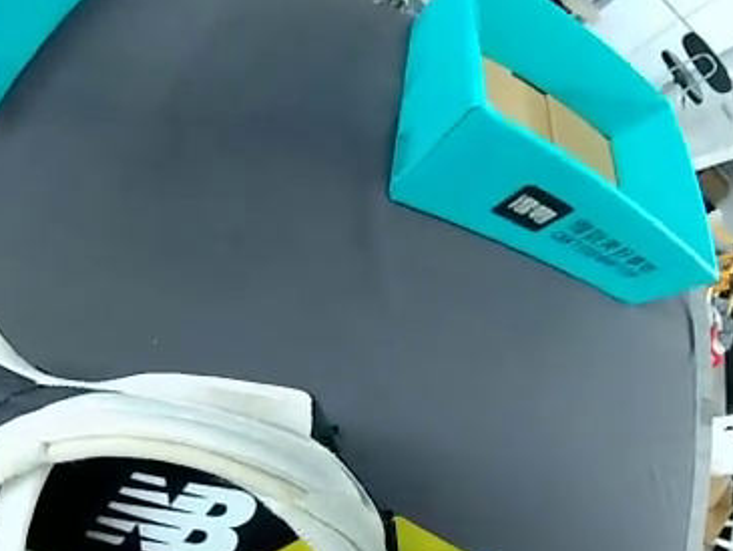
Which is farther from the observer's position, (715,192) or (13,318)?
(715,192)

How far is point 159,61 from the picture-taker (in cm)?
34.0

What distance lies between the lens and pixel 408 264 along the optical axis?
14.30 inches

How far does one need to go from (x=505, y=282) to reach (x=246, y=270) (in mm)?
243

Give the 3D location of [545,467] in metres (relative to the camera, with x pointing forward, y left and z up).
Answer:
(0.354, -0.176, -0.180)

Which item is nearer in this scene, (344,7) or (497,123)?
(497,123)

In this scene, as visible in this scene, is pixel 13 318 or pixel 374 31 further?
pixel 374 31

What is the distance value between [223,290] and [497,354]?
0.244 m

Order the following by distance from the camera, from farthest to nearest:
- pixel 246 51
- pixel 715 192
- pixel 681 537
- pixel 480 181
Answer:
1. pixel 715 192
2. pixel 681 537
3. pixel 246 51
4. pixel 480 181

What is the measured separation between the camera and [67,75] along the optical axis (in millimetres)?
301

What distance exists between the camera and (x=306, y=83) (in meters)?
0.389

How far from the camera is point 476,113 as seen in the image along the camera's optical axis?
0.870 feet

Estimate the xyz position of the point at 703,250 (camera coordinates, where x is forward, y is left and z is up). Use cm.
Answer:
(39.3, -40.4, 5.6)

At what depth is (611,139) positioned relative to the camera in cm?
58.5

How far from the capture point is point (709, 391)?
0.544 m

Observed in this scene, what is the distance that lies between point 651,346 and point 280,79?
560mm

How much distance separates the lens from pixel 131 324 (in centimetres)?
26.4

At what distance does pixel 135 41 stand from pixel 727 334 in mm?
2293

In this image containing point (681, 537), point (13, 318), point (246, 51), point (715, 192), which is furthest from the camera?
point (715, 192)

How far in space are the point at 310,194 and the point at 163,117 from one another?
5.94 inches

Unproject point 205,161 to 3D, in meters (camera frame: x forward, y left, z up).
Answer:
(0.325, 0.131, 0.099)

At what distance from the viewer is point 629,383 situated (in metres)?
0.441

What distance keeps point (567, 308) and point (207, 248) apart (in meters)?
0.364
